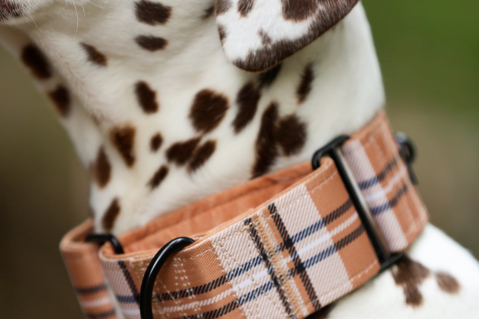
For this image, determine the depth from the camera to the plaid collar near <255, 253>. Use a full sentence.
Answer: The range from the camera to the plaid collar near <255, 253> is 46.0 cm.
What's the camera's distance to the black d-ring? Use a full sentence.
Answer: The depth of the black d-ring is 46.2 cm.
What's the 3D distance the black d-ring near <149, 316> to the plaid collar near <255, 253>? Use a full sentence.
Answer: In the real scene, the black d-ring near <149, 316> and the plaid collar near <255, 253> are separated by 4.9 cm, point to point.
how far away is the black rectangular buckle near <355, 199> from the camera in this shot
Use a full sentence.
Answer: The distance from the camera to the black rectangular buckle near <355, 199> is 48.1 cm.
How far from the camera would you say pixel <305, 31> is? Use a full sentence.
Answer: The camera sees pixel <305, 31> at a depth of 45.4 cm.
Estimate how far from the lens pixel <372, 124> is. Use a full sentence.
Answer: The z-distance from the camera to pixel <372, 124> is 49.6 cm.
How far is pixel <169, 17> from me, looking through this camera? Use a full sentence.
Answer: Seen from the camera, pixel <169, 17> lies at a depth of 48.9 cm.
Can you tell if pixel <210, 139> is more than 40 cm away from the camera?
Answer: Yes
